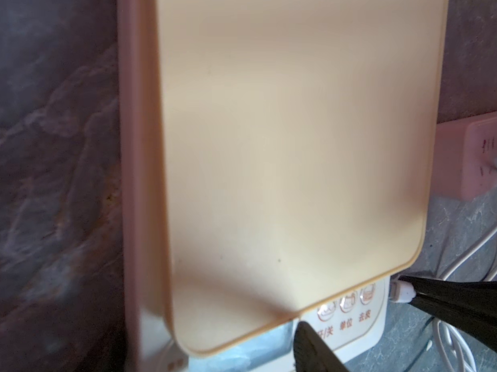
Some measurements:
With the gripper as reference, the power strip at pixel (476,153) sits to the right.
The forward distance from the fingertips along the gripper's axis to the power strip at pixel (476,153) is 4 inches.
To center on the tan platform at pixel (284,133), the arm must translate right.
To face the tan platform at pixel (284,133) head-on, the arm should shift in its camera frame up.
